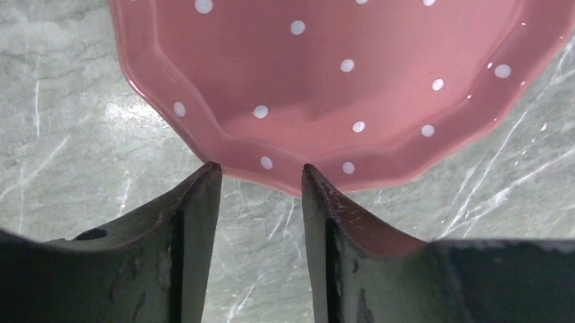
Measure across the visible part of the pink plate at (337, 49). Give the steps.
Real size ≈ 18.9 cm
Opposite edges: (120, 61), (549, 61)
Size in the image = 549 - 120 = 429 px
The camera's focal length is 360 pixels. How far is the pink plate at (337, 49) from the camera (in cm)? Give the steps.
Distance = focal length · real size / size in the image = 360 · 18.9 / 429 = 15.9 cm
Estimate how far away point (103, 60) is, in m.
0.168
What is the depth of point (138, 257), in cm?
6.0
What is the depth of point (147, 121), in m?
0.188
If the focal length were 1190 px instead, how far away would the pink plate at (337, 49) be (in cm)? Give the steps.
Distance = focal length · real size / size in the image = 1190 · 18.9 / 429 = 52.4 cm
